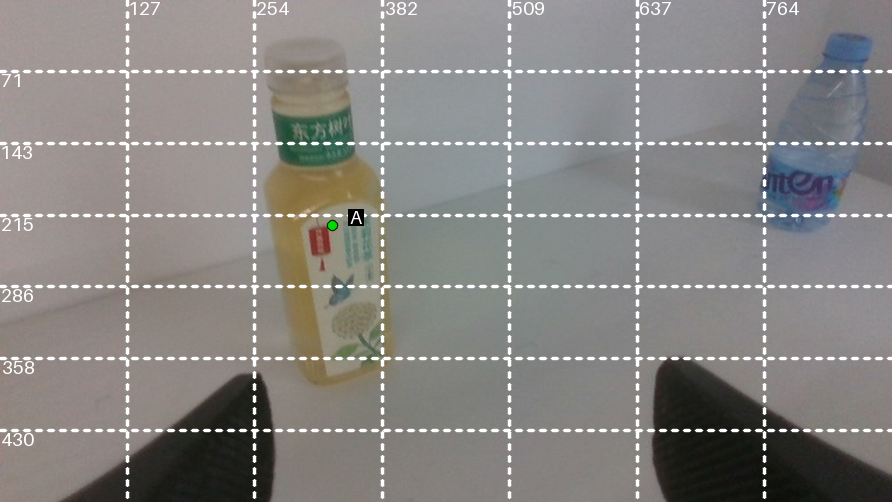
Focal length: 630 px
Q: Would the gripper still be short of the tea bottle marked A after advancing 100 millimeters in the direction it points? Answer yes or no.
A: Yes.
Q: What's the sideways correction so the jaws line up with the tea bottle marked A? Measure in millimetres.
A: 65 millimeters left.
